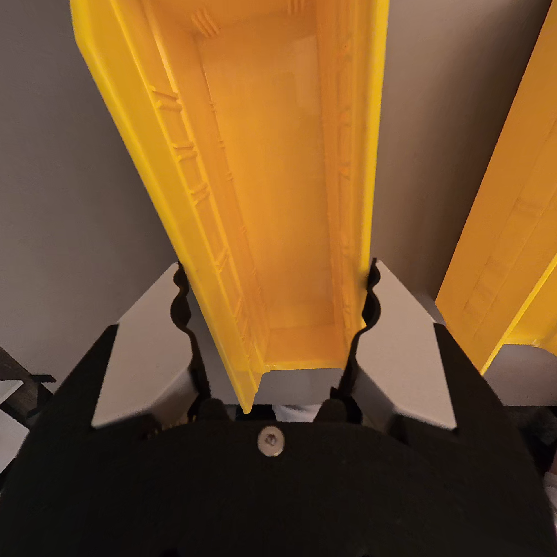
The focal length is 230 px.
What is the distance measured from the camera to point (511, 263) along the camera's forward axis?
16.8 cm

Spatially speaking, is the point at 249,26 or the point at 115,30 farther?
the point at 249,26

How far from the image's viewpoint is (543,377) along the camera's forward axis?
0.333 meters

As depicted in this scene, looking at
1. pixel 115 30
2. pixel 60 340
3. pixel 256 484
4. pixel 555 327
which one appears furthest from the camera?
pixel 60 340

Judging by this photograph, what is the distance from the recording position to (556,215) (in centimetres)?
13.7

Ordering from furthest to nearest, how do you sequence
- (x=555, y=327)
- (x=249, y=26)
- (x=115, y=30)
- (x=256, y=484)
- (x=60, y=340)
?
(x=60, y=340) → (x=555, y=327) → (x=249, y=26) → (x=115, y=30) → (x=256, y=484)

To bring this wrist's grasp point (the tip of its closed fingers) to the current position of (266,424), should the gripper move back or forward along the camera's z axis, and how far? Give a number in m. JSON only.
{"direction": "back", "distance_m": 0.099}

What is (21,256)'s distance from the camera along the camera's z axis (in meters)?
0.288

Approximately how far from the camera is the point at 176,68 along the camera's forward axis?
0.127 m

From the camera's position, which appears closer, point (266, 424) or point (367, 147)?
point (266, 424)

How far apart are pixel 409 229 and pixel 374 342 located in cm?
20.1

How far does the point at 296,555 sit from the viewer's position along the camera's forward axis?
0.037 m

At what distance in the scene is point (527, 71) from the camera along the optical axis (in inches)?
6.46

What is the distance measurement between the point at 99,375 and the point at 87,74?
0.815 feet

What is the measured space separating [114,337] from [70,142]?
0.790 feet

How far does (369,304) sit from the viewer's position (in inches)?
3.97

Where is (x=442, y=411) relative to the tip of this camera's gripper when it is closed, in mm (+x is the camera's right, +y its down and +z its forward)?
(42, 48, -94)

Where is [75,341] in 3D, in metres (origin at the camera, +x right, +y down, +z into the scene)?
(-0.321, 0.099, 0.370)

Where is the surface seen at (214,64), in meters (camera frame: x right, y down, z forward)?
(-0.043, -0.143, 0.157)

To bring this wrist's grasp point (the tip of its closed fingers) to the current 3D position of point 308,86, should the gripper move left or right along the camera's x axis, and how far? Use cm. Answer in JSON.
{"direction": "right", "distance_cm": 2.1}

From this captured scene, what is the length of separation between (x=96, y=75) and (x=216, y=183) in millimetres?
82

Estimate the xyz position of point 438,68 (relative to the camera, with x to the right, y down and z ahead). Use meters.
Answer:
(0.117, -0.154, 0.171)

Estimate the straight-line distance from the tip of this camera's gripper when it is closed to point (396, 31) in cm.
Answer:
17.8

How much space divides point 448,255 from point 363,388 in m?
0.244

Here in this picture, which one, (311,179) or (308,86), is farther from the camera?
(311,179)

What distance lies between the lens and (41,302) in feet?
1.079

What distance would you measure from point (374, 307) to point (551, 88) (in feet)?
0.626
